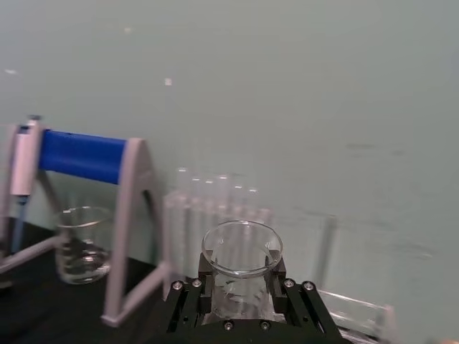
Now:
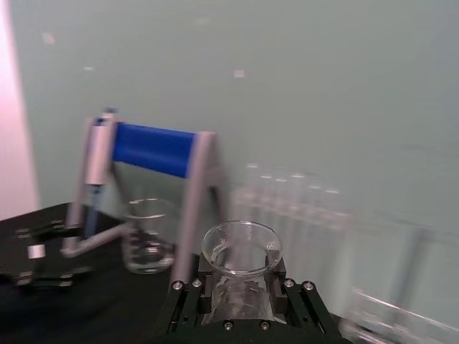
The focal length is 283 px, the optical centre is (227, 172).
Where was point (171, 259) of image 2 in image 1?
[108, 267]
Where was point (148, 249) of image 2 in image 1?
[85, 258]
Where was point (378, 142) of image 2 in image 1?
[291, 145]
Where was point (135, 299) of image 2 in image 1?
[70, 311]
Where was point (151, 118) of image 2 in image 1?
[83, 125]
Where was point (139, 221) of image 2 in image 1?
[72, 230]
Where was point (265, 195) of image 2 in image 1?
[196, 196]
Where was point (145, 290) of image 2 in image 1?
[80, 300]
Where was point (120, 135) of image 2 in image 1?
[47, 143]
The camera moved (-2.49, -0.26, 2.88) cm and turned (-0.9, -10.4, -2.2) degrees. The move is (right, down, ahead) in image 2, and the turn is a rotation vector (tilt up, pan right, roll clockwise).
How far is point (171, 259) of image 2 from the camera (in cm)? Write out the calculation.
Match in image 1: (108, 267)
Lens distortion: small
Without the rotation = (108, 267) rotated by (0.9, 10.4, 2.2) degrees = (162, 253)
Disparity in x = 162 - 171 = -9 px, too small to triangulate
Depth by eye ≈ 56.0 cm
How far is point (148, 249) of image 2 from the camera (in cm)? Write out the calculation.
Match in image 1: (85, 258)
Lens distortion: small
Without the rotation = (85, 258) rotated by (0.9, 10.4, 2.2) degrees = (142, 243)
Disparity in x = 142 - 148 = -6 px, too small to triangulate
Depth by eye ≈ 51.3 cm
